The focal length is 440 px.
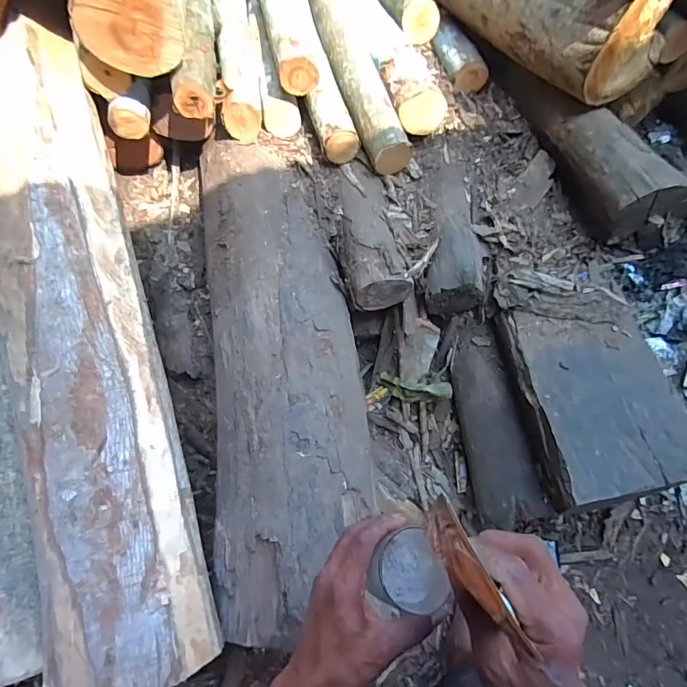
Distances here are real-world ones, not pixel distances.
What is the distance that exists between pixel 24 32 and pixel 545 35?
119.8 cm

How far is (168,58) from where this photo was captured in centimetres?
91.7

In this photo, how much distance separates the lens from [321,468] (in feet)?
2.749

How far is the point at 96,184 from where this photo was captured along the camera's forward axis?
0.920 metres

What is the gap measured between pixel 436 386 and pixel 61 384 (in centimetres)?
89.5

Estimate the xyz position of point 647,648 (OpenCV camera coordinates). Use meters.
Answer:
(0.820, 0.824, 1.180)

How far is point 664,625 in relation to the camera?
1186mm

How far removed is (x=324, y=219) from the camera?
113.8cm

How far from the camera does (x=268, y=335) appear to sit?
37.26 inches

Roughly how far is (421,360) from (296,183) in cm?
59.3

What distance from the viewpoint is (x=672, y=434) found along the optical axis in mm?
990

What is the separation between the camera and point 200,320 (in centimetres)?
125.1

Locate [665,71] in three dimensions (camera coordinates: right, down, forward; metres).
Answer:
(0.877, -0.739, 1.189)

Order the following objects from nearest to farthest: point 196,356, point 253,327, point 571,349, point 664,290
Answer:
point 253,327, point 571,349, point 196,356, point 664,290

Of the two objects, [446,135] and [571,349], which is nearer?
[571,349]

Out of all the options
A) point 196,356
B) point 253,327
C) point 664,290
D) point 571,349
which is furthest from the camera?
point 664,290

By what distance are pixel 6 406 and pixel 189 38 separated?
2.921ft

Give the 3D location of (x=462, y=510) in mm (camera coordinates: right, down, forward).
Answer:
(340, 476, 1246)

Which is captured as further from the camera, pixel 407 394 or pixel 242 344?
pixel 407 394

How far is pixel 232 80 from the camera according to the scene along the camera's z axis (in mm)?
1097

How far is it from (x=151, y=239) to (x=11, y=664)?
101.1 cm

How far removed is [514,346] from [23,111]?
118.3 centimetres
